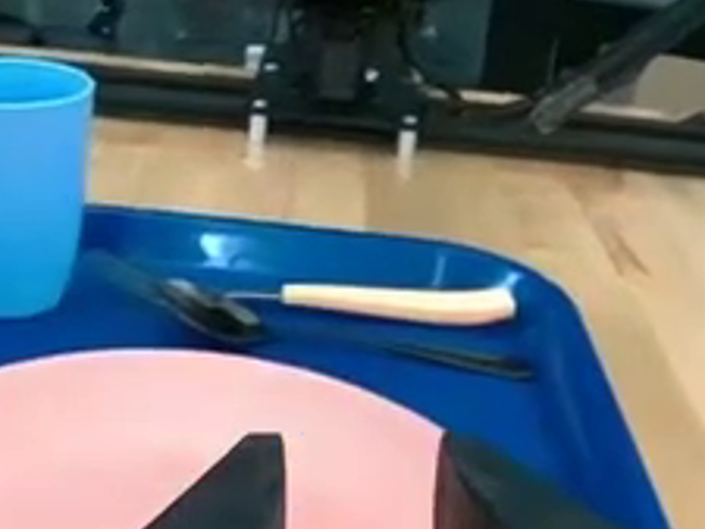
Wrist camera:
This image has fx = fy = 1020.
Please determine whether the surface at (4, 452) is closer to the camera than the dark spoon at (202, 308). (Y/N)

Y

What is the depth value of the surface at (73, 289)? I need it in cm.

48.4 centimetres

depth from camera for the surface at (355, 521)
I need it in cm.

34.5 centimetres

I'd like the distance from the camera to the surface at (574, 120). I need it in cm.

80.1 centimetres

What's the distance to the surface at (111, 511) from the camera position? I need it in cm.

33.6 centimetres

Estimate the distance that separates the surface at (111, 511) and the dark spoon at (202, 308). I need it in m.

0.144 metres

